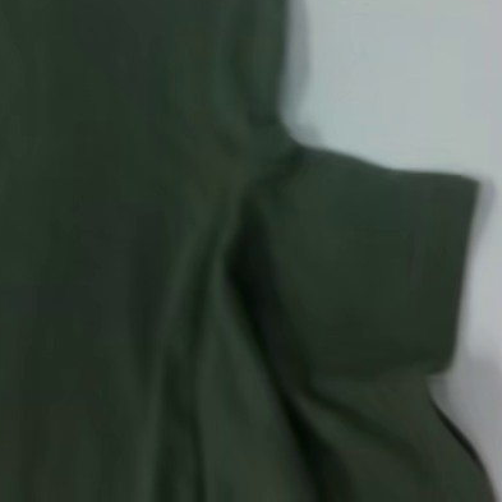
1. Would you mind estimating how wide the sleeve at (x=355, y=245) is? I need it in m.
Roughly 0.097 meters
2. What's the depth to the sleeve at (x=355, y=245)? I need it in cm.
Roughly 33.4 centimeters
